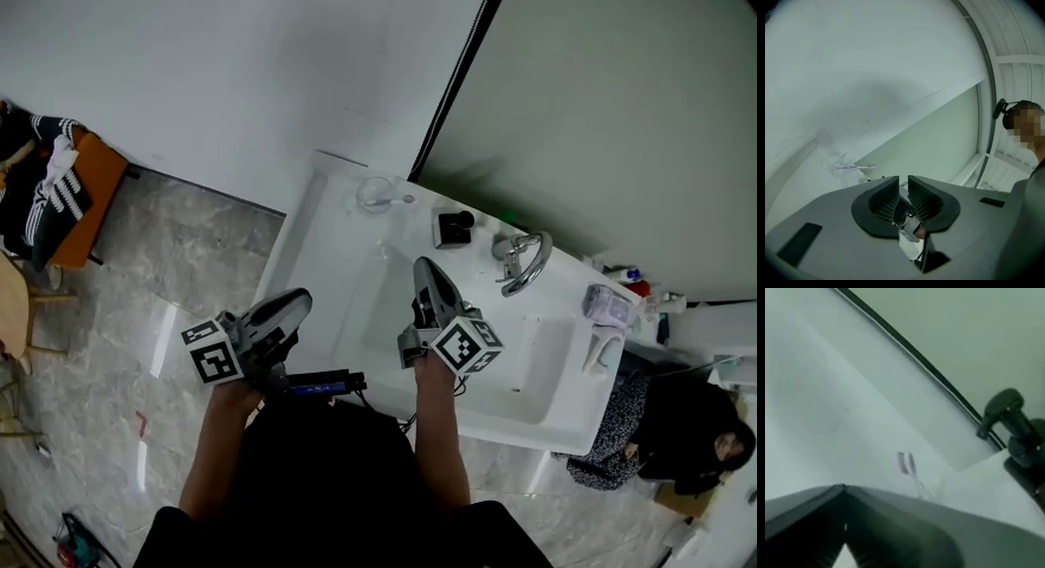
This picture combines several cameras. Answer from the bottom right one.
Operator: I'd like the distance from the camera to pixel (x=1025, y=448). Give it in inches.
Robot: 7.0 in
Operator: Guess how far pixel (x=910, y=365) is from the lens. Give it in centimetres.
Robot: 42.3 cm
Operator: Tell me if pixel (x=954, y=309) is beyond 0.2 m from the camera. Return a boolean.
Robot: true
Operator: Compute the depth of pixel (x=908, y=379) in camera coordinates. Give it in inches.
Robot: 14.9 in
